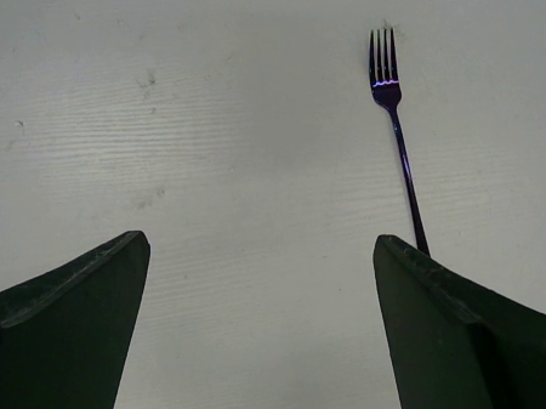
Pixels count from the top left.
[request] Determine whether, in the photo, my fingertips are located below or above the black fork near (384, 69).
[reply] Below.
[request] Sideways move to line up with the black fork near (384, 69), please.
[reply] 3.4 in right.
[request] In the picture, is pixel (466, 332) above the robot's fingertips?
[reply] No.
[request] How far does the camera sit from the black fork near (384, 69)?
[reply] 14.5 in.
